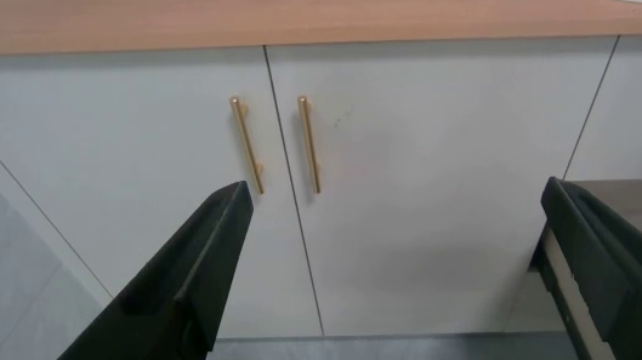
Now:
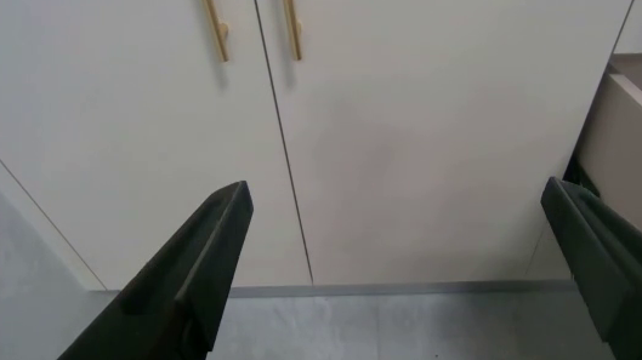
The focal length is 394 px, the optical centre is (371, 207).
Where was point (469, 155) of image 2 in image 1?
[453, 245]
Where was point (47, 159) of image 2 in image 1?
[110, 250]
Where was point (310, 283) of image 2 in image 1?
[321, 334]
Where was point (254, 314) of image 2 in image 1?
[271, 356]
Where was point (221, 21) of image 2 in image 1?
[258, 162]
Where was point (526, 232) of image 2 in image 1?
[503, 296]
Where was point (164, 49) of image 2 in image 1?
[212, 179]
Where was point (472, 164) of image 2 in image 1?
[457, 251]
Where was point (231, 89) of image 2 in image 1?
[262, 204]
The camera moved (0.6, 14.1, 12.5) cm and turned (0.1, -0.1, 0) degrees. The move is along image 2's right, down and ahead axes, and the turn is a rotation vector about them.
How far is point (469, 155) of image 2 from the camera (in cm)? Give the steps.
Match in image 1: (453, 245)
Lens distortion: small
Without the rotation = (453, 245) rotated by (-0.1, 0.1, 0) degrees = (454, 246)
Shift in y = 246 - 155 = 91 px
Pixels from centre = 246 - 207 = 39 px
Depth = (focal length × move down - pixels from centre × move ahead) / shift = (394 × 14.1 - 39 × 12.5) / 91 = (5555.4 - 487.5) / 91 = 5067.9 / 91 = 55.7 cm
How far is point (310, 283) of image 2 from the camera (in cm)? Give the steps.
Match in image 1: (321, 334)
Lens distortion: small
Without the rotation = (321, 334) rotated by (-0.1, 0.1, 0) degrees = (322, 335)
Shift in y = 335 - 283 = 52 px
Pixels from centre = 335 - 207 = 128 px
Depth = (focal length × move down - pixels from centre × move ahead) / shift = (394 × 14.1 - 128 × 12.5) / 52 = (5555.4 - 1600) / 52 = 3955.4 / 52 = 76.1 cm
